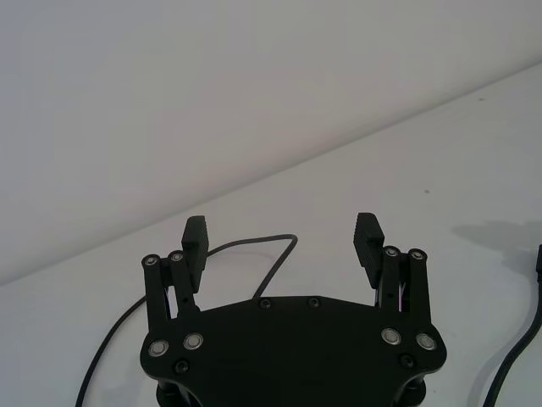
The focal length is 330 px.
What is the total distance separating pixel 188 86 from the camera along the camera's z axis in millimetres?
468

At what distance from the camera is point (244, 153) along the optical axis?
54.4 centimetres

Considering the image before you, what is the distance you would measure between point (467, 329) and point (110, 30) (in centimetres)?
50.1

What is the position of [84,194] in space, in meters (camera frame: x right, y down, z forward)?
(-0.255, -0.014, 0.455)

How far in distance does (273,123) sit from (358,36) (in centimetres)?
21.2

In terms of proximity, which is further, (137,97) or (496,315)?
(137,97)

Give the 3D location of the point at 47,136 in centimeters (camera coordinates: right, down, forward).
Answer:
(-27.8, -8.6, 41.1)

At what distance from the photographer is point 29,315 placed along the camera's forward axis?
449mm

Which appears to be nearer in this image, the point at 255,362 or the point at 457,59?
the point at 255,362

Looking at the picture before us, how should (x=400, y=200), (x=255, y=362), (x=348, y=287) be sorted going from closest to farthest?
(x=255, y=362) < (x=348, y=287) < (x=400, y=200)

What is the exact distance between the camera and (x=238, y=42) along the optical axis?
47.8cm

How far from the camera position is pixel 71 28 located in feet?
1.267

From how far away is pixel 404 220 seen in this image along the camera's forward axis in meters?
0.427

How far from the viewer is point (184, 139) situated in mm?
491

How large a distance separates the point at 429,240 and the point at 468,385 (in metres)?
0.165

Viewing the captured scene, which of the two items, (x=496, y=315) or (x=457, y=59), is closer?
(x=496, y=315)

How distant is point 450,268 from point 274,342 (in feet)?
0.978

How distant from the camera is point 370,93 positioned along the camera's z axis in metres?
0.618

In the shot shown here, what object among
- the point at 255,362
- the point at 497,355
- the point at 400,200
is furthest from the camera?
the point at 400,200

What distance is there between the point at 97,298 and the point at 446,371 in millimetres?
425

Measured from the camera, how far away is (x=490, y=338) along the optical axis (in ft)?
0.916

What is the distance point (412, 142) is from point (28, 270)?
0.631 metres

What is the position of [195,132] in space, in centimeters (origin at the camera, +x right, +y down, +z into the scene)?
(-11.1, -10.7, 49.5)
